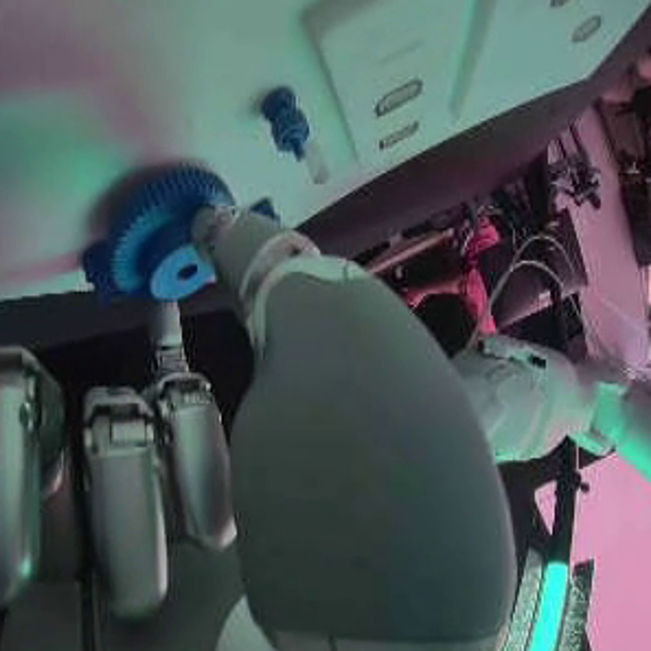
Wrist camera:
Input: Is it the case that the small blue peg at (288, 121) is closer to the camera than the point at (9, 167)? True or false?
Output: False.
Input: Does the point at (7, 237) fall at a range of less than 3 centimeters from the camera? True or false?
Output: False.
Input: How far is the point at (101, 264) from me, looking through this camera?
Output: Close to 10.9 centimeters.
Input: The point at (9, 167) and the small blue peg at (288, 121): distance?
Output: roughly 9.4 centimeters
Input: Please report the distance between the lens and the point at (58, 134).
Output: Depth: 5.4 centimeters.
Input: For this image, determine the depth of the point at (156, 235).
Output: Close to 11.9 centimeters.
